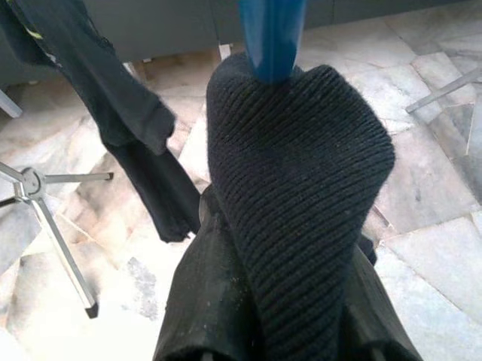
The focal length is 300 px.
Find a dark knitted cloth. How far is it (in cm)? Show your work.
Location: (302, 157)
Opposite edges: (223, 209), (371, 205)
Size in the image = sqrt((371 - 223)^2 + (209 - 205)^2) = 148 px
Actual size: about 3.0 cm
Depth = focal length * actual size / size in the image = 300 * 3.0 / 148 = 6.1 cm
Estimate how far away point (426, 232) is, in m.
0.761
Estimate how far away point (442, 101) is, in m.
0.979
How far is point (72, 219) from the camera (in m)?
0.949
